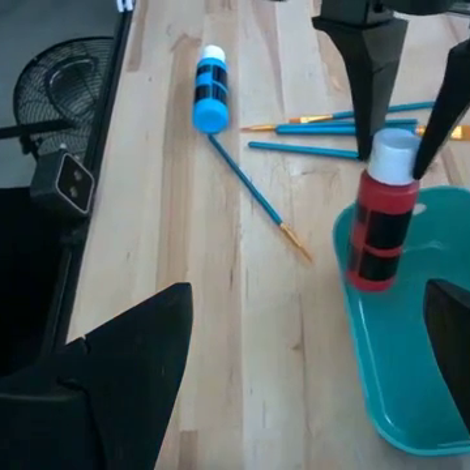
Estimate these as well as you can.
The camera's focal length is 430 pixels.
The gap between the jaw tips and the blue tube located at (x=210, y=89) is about 0.338 m.
